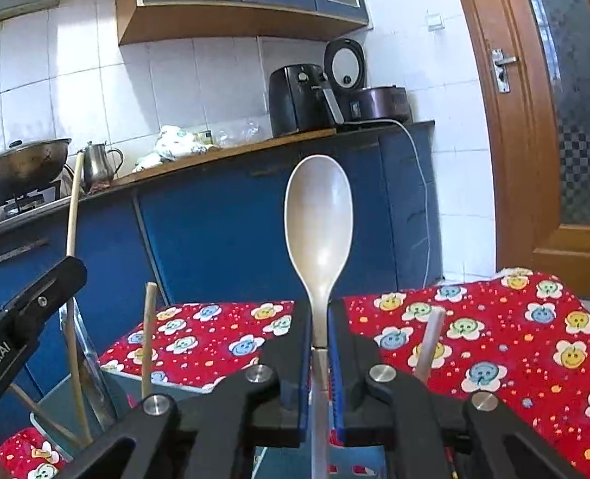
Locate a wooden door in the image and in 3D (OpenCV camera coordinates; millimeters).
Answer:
(570, 76), at (992, -585, 787)

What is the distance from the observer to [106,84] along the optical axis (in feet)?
3.151

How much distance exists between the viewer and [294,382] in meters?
0.079

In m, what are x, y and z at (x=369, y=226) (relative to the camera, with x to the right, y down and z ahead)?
(0.260, -0.044, 1.139)

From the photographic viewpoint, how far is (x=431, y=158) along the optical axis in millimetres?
1391

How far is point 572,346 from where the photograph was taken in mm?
209

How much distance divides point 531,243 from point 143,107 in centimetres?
161.5

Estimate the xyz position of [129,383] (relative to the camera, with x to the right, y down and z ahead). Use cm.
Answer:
(-9.4, 8.1, 15.9)

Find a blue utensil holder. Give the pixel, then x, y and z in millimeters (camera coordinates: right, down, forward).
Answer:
[65, 418], at (-136, 106, 140)

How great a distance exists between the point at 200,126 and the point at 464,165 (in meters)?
1.114

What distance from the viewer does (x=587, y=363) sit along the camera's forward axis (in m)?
0.182

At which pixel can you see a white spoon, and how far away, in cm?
(319,223), 14.0 cm

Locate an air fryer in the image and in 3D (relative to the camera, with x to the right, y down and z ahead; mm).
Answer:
(299,101), at (11, -494, 1122)

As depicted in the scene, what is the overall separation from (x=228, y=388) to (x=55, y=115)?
1.214 m

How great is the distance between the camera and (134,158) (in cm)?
107.0

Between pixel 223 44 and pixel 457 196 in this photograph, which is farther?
pixel 457 196

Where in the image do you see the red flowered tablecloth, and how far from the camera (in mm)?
(505, 337), 258 mm

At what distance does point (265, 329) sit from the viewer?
38.2cm

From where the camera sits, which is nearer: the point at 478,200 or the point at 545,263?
the point at 545,263

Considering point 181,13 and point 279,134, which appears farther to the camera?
point 279,134

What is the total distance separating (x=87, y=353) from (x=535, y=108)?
4.595ft

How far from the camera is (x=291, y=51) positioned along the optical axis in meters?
1.420
